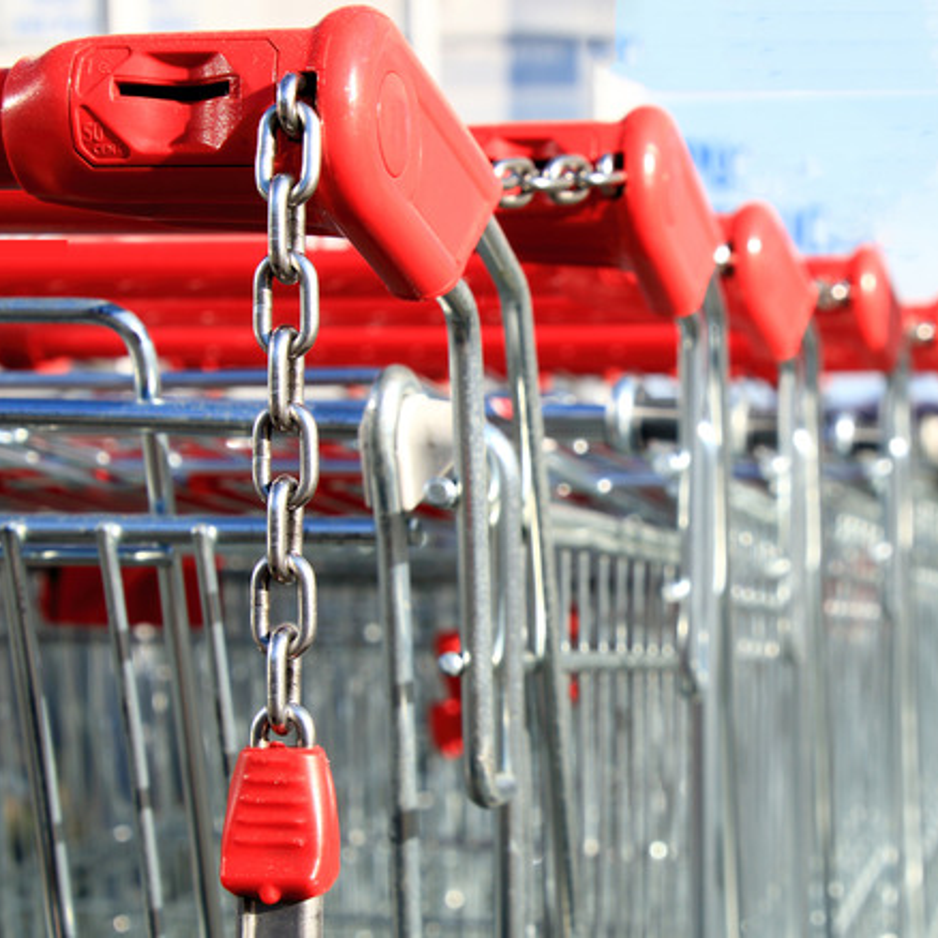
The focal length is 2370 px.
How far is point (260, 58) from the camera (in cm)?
61.9
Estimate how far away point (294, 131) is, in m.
0.61
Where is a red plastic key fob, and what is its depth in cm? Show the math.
Position in the image: (281, 825)
Edges: (275, 904), (288, 746)
Span in pixels = sqrt((288 - 275)^2 + (904 - 746)^2) = 159 px
Actual span ≈ 4.1 cm
Distance = focal length * actual span / span in pixels = 2370 * 4.1 / 159 = 61.1 cm
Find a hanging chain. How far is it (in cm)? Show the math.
Position in the image: (283, 410)
Edges: (283, 731), (290, 76)
Span in pixels = sqrt((290 - 283)^2 + (731 - 76)^2) = 655 px
Actual span ≈ 16.7 cm
Distance = focal length * actual span / span in pixels = 2370 * 16.7 / 655 = 60.4 cm
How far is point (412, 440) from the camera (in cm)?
77.7
